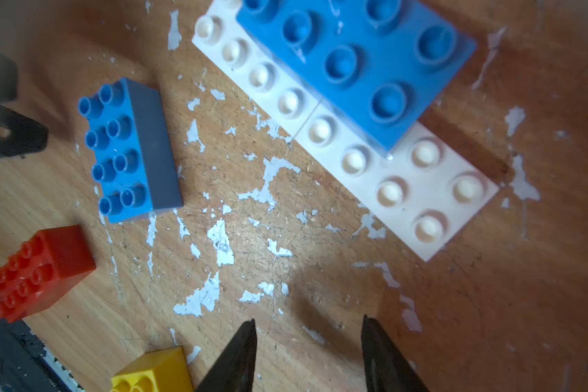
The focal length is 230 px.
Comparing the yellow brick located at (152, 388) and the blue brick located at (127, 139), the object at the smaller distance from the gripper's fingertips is the yellow brick.
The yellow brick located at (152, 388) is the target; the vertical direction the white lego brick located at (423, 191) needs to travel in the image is down.
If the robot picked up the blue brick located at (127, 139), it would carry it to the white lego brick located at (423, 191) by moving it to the right in the frame.
